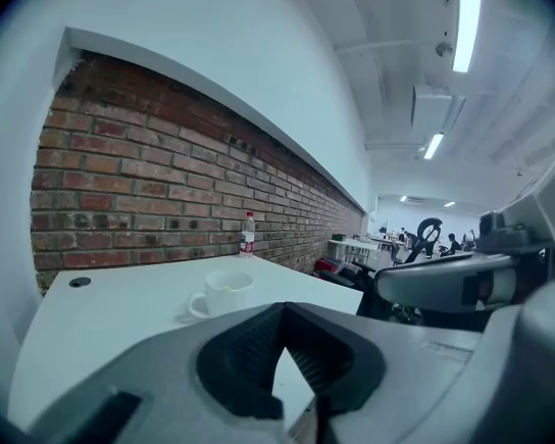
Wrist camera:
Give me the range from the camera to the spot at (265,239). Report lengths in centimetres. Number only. 96.2
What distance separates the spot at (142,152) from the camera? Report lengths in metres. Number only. 0.403
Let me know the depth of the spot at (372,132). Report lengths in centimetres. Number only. 297.5
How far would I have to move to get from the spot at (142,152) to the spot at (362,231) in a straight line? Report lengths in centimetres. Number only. 497.0
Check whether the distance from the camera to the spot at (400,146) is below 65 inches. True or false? False
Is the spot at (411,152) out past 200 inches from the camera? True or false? False
